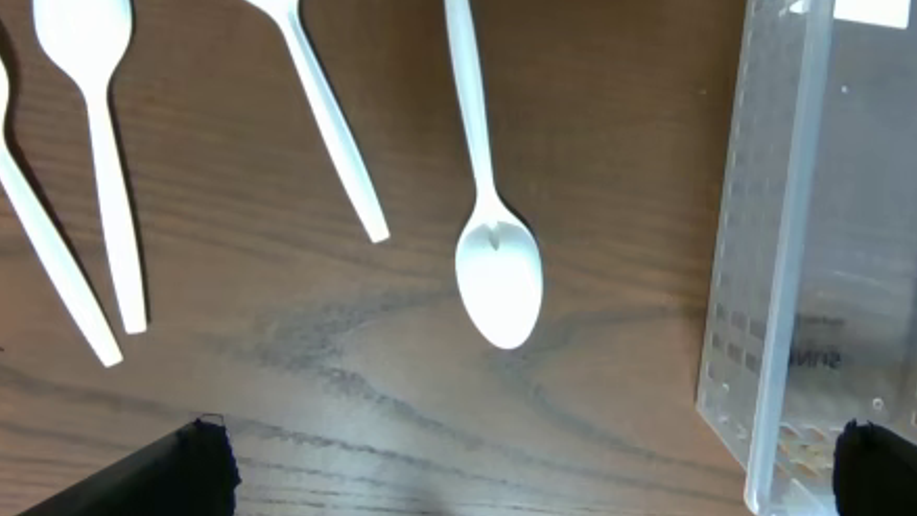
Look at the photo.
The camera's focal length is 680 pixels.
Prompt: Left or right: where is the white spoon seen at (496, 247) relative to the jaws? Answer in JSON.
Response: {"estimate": "left"}

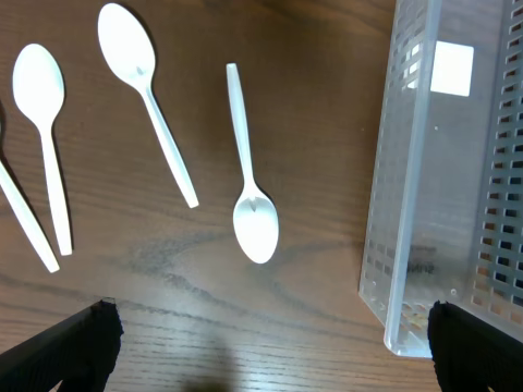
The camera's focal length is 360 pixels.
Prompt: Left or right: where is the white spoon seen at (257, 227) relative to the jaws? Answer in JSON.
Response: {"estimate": "left"}

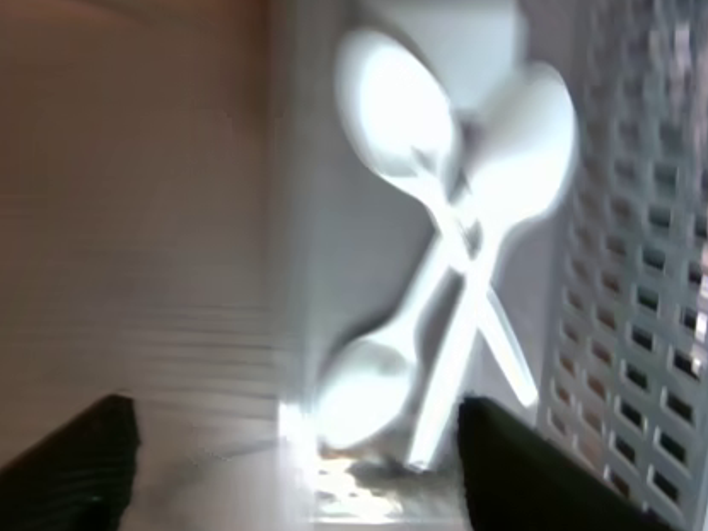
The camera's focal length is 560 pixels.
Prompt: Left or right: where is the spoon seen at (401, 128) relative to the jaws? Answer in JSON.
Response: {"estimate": "right"}

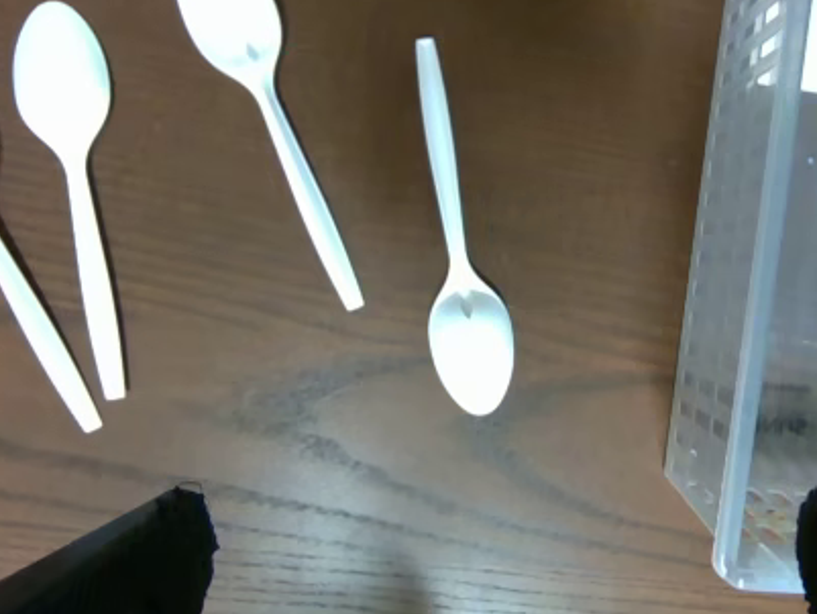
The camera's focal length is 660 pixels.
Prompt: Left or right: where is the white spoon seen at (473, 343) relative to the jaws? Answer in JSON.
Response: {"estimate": "left"}

